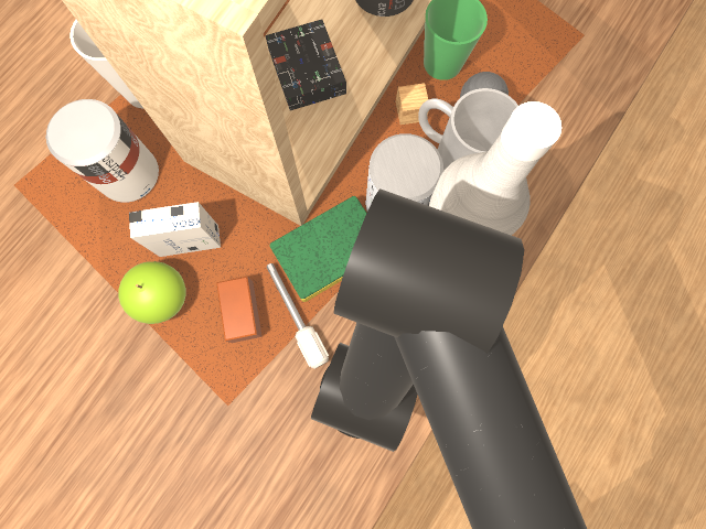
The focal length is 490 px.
### If you measured from the camera, how much farther would the box @ (306, 64) be than the can @ (405, 168) in millimeters?
101 mm.

### What is the Euclidean distance between the block @ (238, 310) and the box @ (306, 64) in millimeters?
300 mm.

### How far from point (373, 78) is the screwdriver @ (303, 334) in millimeters?
327 mm.

### Let me check the distance from the can @ (405, 168) to point (614, 151). Report lengths in millimeters.
1197 mm.

